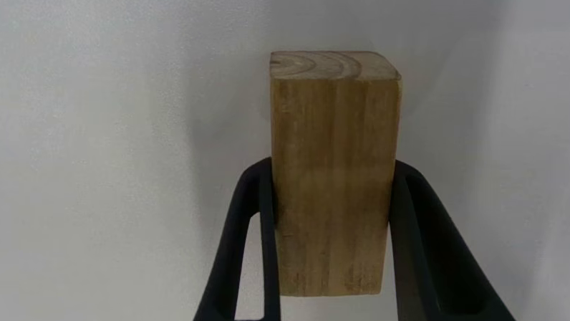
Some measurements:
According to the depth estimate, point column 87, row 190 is 5.4 in from the camera.
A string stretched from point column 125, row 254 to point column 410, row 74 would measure 4.0 in.
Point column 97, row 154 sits 5.2 in from the camera.
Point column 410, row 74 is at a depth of 4.9 in.
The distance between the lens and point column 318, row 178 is 4.1 in.
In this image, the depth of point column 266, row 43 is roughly 4.7 in.
